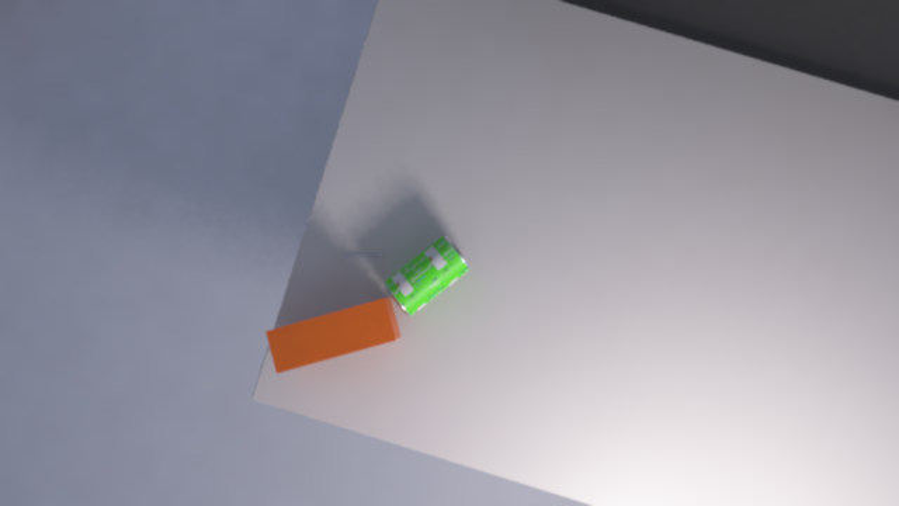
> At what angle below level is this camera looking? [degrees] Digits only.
87
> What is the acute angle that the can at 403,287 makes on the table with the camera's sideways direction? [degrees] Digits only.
38
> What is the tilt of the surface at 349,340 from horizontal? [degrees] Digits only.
0
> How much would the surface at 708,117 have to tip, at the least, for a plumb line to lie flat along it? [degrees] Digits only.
90
